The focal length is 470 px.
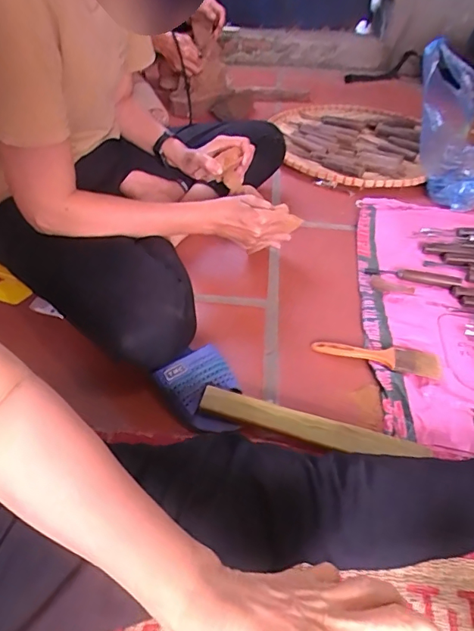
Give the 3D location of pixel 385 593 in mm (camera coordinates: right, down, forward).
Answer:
(96, 179, 304)

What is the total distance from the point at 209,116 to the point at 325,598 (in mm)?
1195

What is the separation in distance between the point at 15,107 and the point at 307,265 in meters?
0.503

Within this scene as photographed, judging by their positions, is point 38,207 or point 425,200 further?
point 425,200

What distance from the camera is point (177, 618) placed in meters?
0.260

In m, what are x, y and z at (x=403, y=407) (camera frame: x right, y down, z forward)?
(0.222, 0.123, 0.630)

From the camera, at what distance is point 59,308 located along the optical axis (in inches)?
26.53

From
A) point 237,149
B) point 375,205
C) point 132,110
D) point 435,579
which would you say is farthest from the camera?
point 375,205

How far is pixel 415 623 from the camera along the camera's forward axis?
0.940 ft

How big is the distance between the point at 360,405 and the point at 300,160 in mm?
720

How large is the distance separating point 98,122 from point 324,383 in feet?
1.711

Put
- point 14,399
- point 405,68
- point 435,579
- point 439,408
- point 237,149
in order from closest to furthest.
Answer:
point 14,399 → point 435,579 → point 439,408 → point 237,149 → point 405,68

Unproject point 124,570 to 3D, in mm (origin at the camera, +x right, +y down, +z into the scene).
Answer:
(-67, 152, 281)

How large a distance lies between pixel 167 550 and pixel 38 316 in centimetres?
54.6

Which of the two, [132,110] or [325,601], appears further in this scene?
[132,110]

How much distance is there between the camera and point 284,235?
30.52 inches

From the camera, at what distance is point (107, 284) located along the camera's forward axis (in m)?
0.593

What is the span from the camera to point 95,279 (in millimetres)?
612

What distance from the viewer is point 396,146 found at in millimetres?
1199

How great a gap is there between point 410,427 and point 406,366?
9.6 centimetres

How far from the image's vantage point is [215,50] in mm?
1185

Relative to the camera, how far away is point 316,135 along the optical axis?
4.047 feet

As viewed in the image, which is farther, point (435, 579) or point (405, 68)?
point (405, 68)
